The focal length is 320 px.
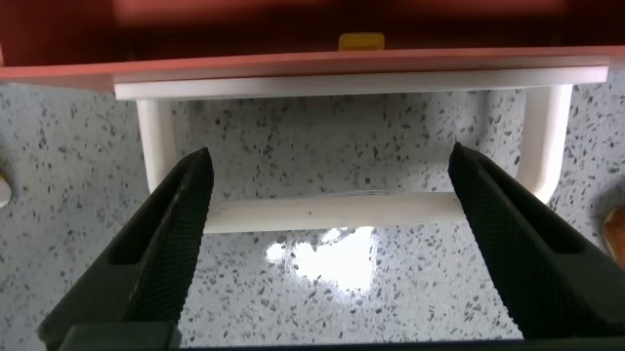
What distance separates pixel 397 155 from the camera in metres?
0.152

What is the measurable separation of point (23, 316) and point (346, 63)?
0.682ft

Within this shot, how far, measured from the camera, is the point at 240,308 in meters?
0.166

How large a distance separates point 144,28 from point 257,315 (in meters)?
0.145

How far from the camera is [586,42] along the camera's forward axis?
0.383ft

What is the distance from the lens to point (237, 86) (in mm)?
94

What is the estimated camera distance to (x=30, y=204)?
0.154 m

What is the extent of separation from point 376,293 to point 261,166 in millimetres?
90

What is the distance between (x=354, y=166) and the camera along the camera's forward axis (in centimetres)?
15.3

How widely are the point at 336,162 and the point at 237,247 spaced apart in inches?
2.58

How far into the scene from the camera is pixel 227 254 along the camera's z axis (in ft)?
0.526

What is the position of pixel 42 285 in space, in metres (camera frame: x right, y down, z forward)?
(-0.137, 0.057, 0.162)

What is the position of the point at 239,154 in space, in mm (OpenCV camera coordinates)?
(-32, -9, 151)

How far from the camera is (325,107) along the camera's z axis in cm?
14.7

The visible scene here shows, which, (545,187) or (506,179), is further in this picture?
(545,187)

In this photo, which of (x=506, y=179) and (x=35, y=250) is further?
(x=35, y=250)

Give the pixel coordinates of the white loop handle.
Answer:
[332, 211]
